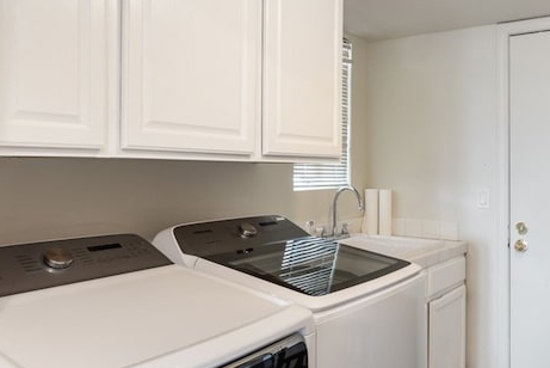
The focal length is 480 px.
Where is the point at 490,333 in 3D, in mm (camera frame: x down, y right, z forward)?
(846, 1221, 2661)

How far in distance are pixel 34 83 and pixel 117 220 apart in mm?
676

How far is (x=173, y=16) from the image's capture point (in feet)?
4.43

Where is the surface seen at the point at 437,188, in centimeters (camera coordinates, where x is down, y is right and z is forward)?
(3, 98, 285)

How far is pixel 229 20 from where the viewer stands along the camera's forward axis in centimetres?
151

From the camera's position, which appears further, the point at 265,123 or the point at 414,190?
the point at 414,190

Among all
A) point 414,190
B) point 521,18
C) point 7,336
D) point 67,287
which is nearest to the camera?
point 7,336

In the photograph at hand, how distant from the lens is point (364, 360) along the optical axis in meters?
1.45

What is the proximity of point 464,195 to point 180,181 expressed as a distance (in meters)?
1.70

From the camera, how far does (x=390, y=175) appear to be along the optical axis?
3.04m

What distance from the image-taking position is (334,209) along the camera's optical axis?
2671 millimetres

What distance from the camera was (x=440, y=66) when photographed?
2804 mm

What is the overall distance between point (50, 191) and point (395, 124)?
212 cm

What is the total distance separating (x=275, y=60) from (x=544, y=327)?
204 cm

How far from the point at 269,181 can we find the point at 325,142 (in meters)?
0.46

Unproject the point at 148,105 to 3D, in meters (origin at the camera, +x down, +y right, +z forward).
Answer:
(-0.21, -0.34, 1.31)

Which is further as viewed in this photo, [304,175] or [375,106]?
[375,106]

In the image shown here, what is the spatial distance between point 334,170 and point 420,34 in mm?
987

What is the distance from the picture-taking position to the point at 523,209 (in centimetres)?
256

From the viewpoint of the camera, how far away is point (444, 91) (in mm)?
2797

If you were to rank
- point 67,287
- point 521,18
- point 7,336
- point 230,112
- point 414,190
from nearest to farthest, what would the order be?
point 7,336, point 67,287, point 230,112, point 521,18, point 414,190

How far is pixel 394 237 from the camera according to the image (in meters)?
2.88
